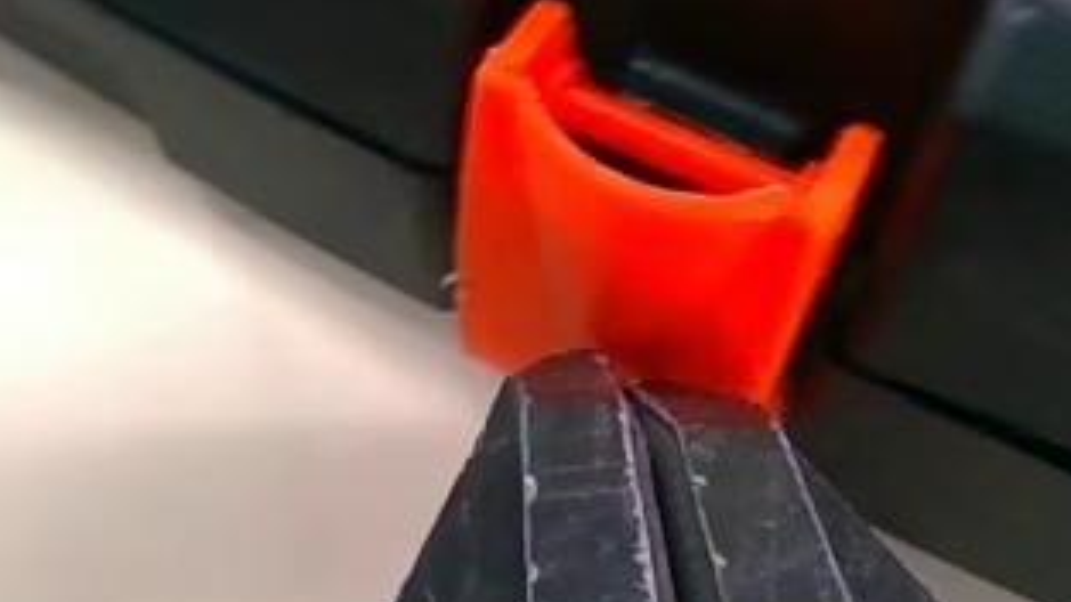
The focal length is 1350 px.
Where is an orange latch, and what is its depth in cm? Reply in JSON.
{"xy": [662, 224], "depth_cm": 9.5}
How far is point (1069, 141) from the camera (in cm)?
9.0
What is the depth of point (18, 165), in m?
0.162
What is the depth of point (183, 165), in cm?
15.7
